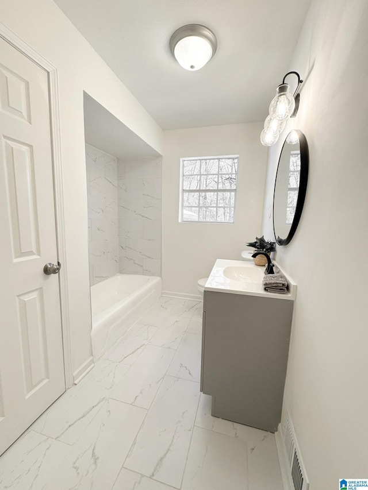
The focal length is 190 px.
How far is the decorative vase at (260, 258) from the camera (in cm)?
185.0
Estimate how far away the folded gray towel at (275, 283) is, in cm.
114.6
